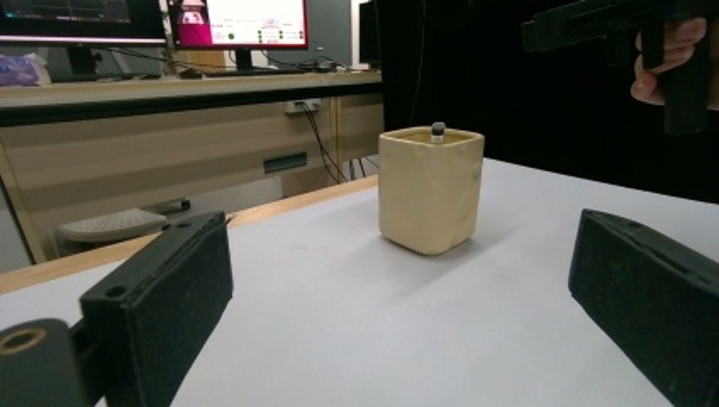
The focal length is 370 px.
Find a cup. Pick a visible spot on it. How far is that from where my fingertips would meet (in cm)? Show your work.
Where the fingertips would meet: pixel (391, 227), depth ≈ 11.4 cm
Cup: pixel (431, 187), depth ≈ 32.2 cm
Ahead = object depth - fingertip depth = 32.2 - 11.4 = 20.8 cm
Right of the fingertips ≈ 5.3 cm
Down from the fingertips ≈ -2.2 cm
Total distance = √(ahead² + right² + down²) = √(20.8² + 5.3² + (-2.2)²) = 21.6 cm
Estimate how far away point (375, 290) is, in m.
0.305
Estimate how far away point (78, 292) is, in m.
0.308
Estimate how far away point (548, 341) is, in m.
0.246
